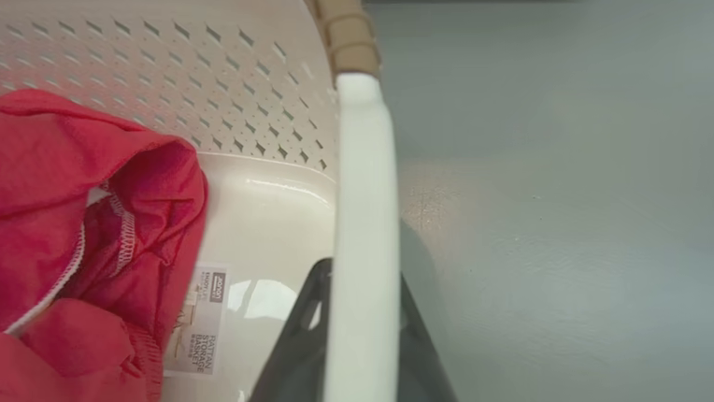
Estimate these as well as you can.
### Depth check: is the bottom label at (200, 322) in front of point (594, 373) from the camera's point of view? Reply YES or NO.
NO

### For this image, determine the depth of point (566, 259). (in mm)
Approx. 207 millimetres

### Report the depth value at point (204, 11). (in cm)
Approx. 17.2 centimetres

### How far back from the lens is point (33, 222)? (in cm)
Approx. 17.7 centimetres

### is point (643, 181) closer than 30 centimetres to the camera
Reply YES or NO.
YES

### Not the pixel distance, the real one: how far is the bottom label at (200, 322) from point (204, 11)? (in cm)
Approx. 13.7 centimetres

